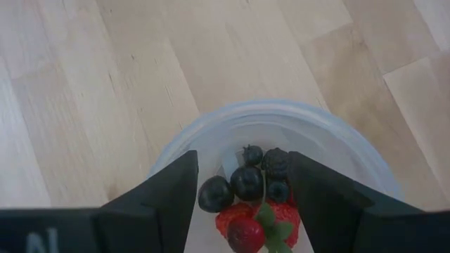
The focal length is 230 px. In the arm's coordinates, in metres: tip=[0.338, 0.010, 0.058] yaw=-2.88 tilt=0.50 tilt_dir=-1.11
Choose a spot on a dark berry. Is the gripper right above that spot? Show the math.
Dark berry: pixel (216, 195)
Going straight down, the gripper lands at: (248, 161)
Error right in the image ≈ -0.020 m
Error up in the image ≈ -0.021 m
Image right, in the arm's axes = (cos(yaw), sin(yaw)) = (cos(-2.88), sin(-2.88)) = (-0.966, -0.259)
Image up, in the arm's axes = (-sin(yaw), cos(yaw)) = (0.259, -0.966)
Move = error right × image right + error up × image up = -0.020 × (-0.966, -0.259) + (-0.021) × (0.259, -0.966) = (0.014, 0.025) m
Target = tip + move = (0.338, 0.010) + (0.014, 0.025) = (0.352, 0.035) m
Length of the move = √(0.014² + 0.025²) = 0.029 m
Lined up (within 0.02 m)? 0.029 ≥ 0.02, so no
